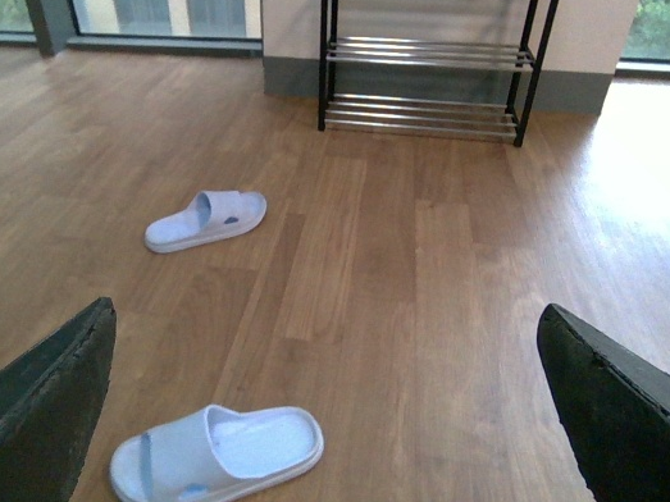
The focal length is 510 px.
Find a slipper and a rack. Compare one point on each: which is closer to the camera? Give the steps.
Slipper: at (218, 455), depth ≈ 56.6 cm
Rack: at (406, 115), depth ≈ 133.6 cm
Comparison: 56.6 < 133.6
Closer to the camera: slipper
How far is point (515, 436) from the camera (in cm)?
60.6
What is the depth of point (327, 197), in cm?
102.5
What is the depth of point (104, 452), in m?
0.600
